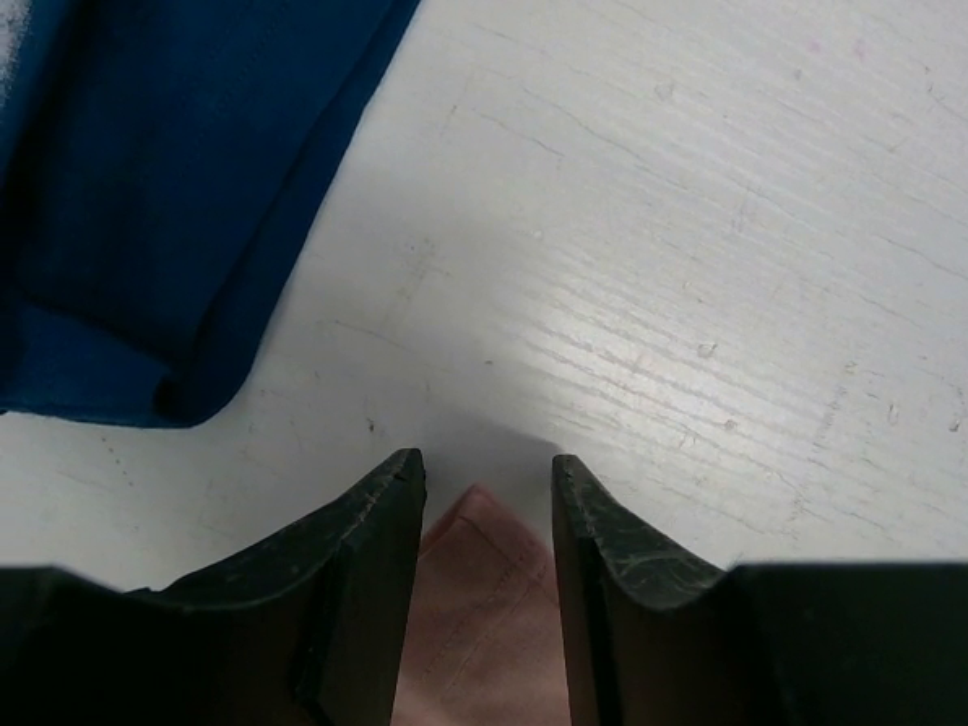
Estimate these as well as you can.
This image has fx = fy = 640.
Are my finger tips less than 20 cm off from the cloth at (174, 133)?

Yep.

